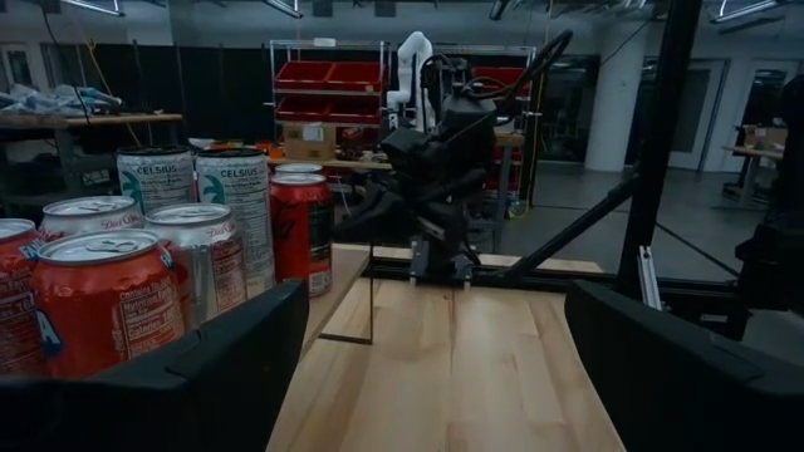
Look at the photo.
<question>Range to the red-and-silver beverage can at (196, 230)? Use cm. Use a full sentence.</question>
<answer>The camera's distance to the red-and-silver beverage can at (196, 230) comes out to 26.6 centimeters.</answer>
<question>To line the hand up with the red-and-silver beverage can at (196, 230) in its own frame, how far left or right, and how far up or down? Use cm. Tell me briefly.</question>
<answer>Go 14.7 centimeters to the left and 3.6 centimeters down.</answer>
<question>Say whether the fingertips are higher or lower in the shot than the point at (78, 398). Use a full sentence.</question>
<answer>The fingertips are higher in the shot.</answer>
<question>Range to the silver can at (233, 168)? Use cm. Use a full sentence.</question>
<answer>The camera's distance to the silver can at (233, 168) comes out to 32.6 centimeters.</answer>
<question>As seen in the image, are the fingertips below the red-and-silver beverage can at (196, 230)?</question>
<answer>Yes.</answer>
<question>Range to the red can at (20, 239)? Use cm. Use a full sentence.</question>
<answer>The camera's distance to the red can at (20, 239) comes out to 23.0 centimeters.</answer>
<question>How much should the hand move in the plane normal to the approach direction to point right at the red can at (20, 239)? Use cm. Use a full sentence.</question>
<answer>Move the gripper 23.0 centimeters to the left and 2.8 centimeters down.</answer>
